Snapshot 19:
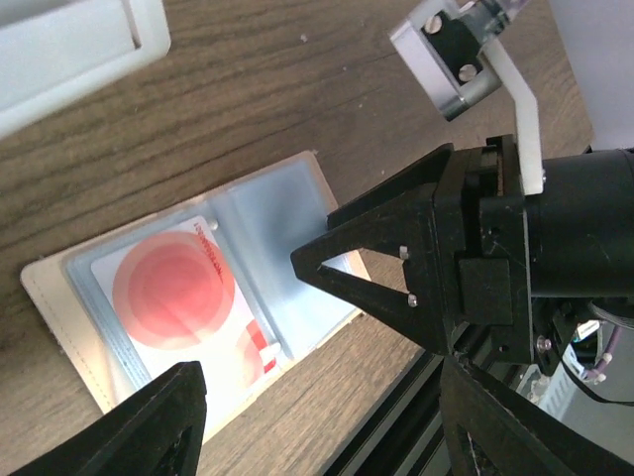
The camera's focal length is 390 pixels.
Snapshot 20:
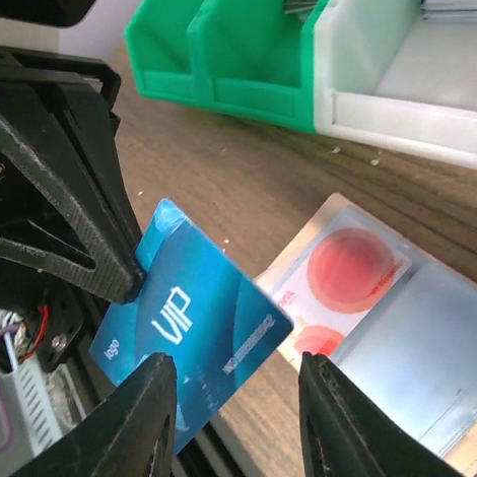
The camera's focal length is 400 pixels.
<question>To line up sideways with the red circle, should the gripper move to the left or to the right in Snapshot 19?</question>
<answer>left</answer>
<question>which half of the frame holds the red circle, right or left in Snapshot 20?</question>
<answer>right</answer>
